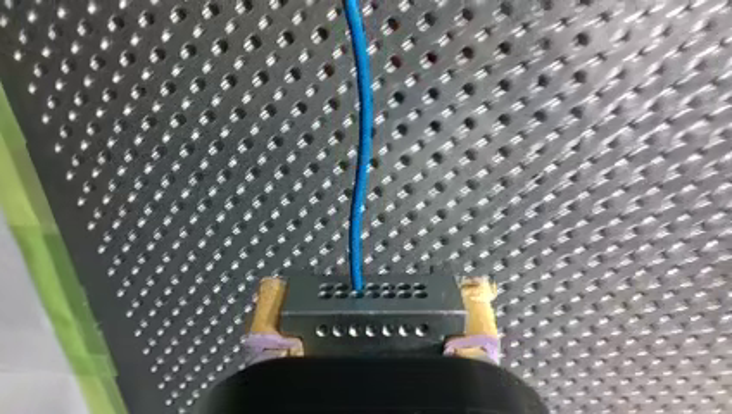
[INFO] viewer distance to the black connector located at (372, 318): 11 cm
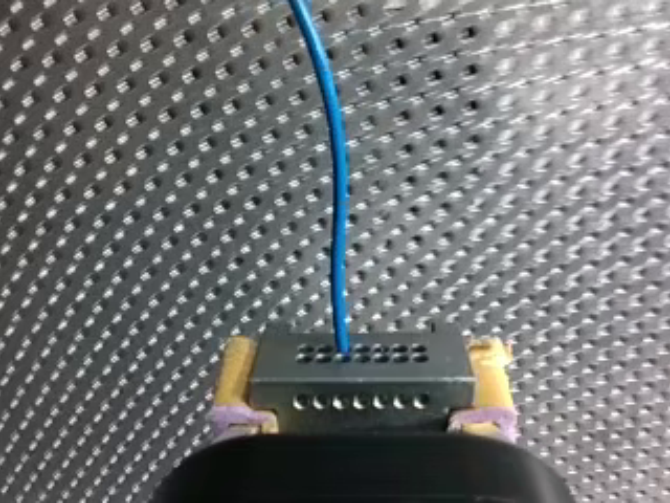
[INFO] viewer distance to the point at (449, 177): 39 cm
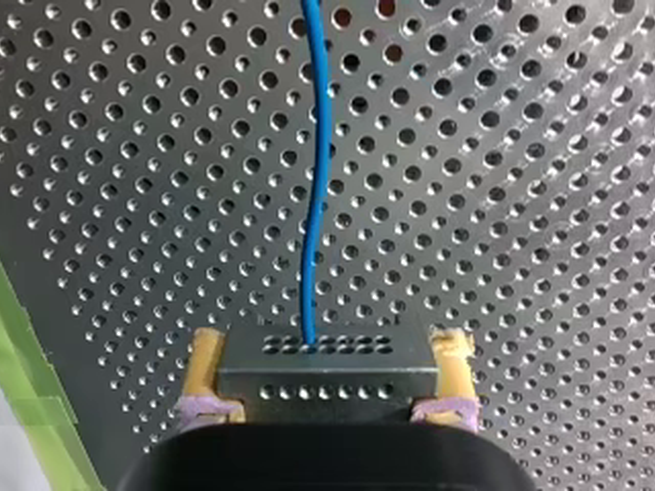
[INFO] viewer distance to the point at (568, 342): 36 cm
